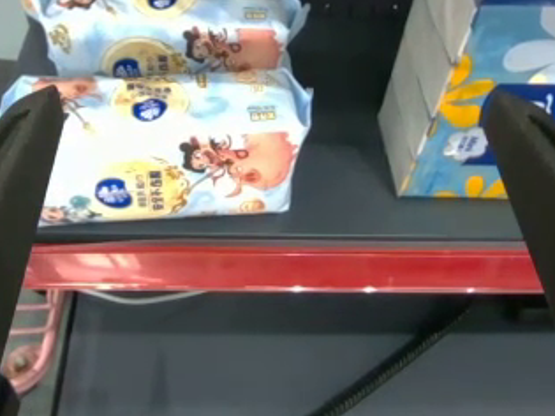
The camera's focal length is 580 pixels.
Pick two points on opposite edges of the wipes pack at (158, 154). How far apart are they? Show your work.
Physical size ≈ 10.7 cm
Edge pixels: (156, 75), (160, 215)
Size in pixels = √((160 − 156)² + (215 − 75)²) = 140 px
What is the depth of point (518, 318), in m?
0.84
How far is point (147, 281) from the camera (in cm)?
46.4
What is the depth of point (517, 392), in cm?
78.3
